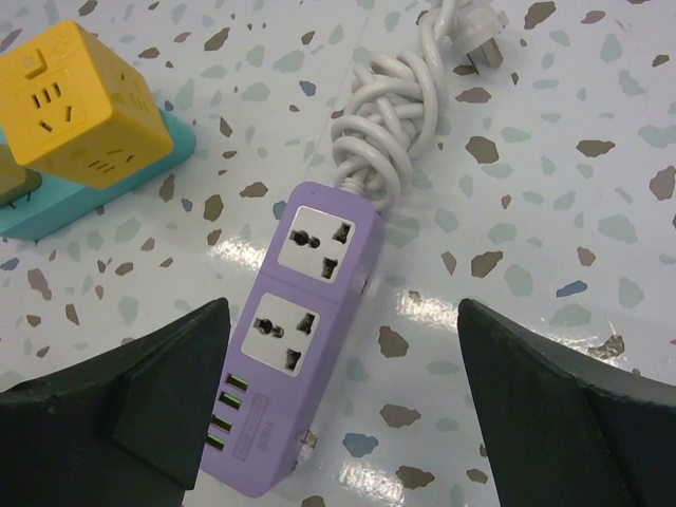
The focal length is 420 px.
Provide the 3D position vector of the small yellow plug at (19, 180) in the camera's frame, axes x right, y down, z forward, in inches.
(-8.0, -2.0, 10.1)
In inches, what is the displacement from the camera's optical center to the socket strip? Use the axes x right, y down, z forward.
(-1.5, 2.8, 8.0)
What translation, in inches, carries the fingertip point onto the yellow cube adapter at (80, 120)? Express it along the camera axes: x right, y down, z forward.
(-5.1, -3.4, 2.2)
